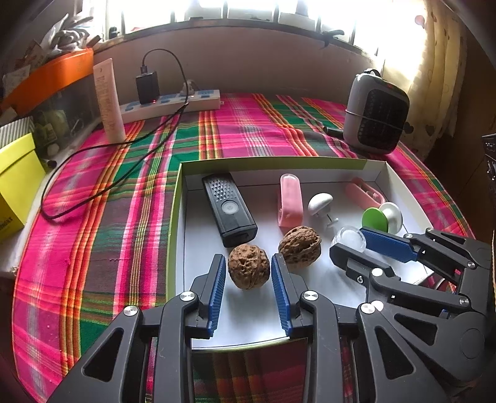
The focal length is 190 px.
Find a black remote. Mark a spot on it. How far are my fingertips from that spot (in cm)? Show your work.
Where the fingertips would meet: at (247, 260), depth ≈ 13.1 cm
Black remote: at (236, 225), depth ≈ 13.2 cm
Ahead = object depth - fingertip depth = 13.2 - 13.1 = 0.1 cm
Right of the fingertips ≈ -0.8 cm
Down from the fingertips ≈ -2.4 cm
Straight-line distance = √(ahead² + right² + down²) = √(0.1² + (-0.8)² + (-2.4)²) = 2.5 cm
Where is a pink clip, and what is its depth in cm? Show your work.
Location: (290, 205)
Edge pixels: (278, 201), (302, 201)
Size in pixels = 302 - 278 = 24 px
Real size ≈ 2.0 cm
Distance = focal length × real size / size in pixels = 190 × 2.0 / 24 = 15.8 cm
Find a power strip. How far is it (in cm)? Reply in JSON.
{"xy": [207, 99], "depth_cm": 31.5}
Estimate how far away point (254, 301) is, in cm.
11.9
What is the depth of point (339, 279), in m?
0.131
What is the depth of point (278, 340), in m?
0.075
